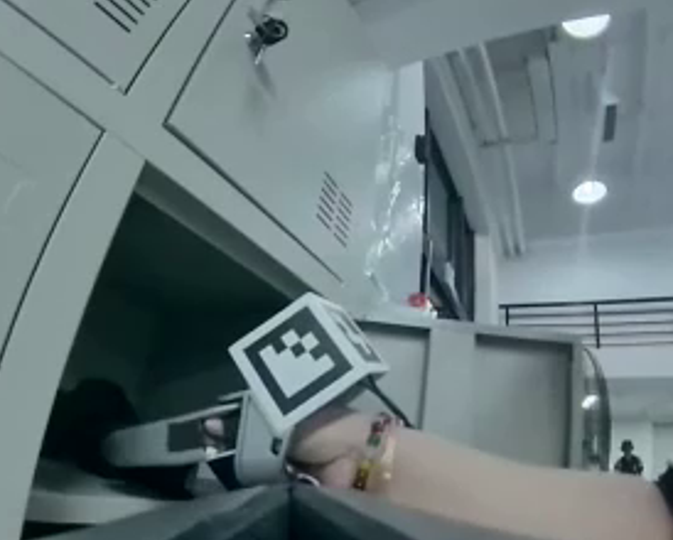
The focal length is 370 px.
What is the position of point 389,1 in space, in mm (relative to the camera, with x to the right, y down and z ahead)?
(239, -1102, 1376)

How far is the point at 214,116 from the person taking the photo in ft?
0.848

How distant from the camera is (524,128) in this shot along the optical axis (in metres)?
4.907

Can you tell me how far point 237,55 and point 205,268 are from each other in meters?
0.225

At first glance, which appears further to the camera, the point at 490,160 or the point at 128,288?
the point at 490,160

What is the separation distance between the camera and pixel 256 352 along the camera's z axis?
22.0cm

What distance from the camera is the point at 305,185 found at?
35.8 centimetres

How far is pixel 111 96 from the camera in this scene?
0.607 ft

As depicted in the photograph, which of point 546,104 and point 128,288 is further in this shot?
point 546,104

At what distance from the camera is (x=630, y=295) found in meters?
5.082

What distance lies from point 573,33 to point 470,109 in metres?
1.582

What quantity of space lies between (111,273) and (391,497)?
0.492m

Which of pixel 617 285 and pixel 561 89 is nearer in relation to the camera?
pixel 561 89

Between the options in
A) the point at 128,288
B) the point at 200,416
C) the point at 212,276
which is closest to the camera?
the point at 200,416

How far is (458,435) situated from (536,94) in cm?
542.6

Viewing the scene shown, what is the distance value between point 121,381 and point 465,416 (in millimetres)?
539

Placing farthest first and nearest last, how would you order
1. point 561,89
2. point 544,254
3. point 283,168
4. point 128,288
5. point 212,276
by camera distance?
point 544,254
point 561,89
point 128,288
point 212,276
point 283,168

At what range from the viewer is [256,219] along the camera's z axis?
0.291 meters

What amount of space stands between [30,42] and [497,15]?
1.579m

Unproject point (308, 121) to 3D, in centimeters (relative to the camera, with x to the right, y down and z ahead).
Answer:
(-2.7, -15.5, 37.7)

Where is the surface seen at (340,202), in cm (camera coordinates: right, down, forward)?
(0.5, -7.6, 42.0)

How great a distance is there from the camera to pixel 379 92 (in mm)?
588

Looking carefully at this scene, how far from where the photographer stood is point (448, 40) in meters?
1.378
